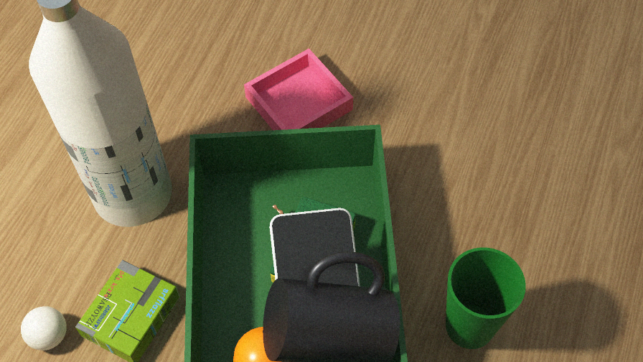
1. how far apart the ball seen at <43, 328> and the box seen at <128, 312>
8.1 cm
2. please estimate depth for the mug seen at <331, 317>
74.0 cm
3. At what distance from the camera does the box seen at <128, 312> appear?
84.3 cm
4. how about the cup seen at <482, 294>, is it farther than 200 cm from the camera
no
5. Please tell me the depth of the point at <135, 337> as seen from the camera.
82.9 cm
